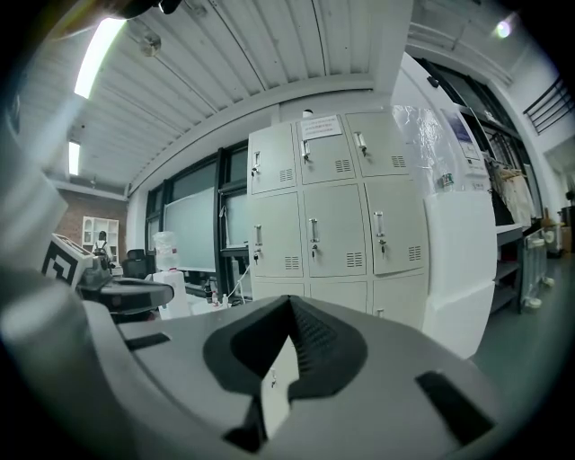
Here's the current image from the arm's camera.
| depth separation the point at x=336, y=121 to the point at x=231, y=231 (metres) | 1.08 |
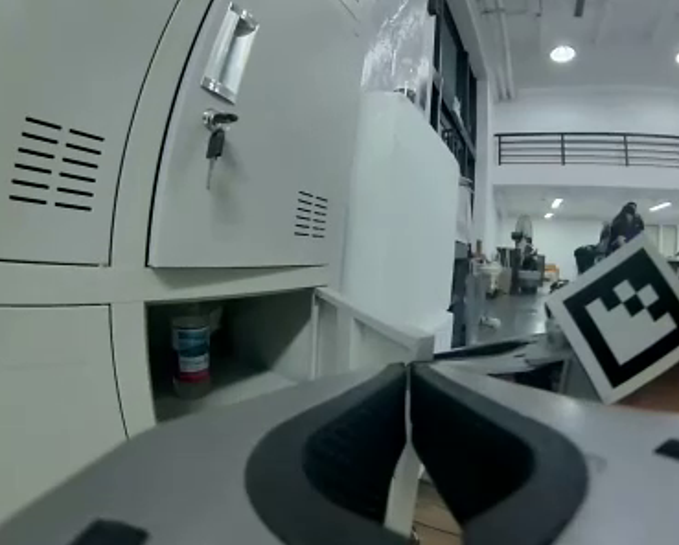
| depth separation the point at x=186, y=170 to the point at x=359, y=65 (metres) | 0.19 |
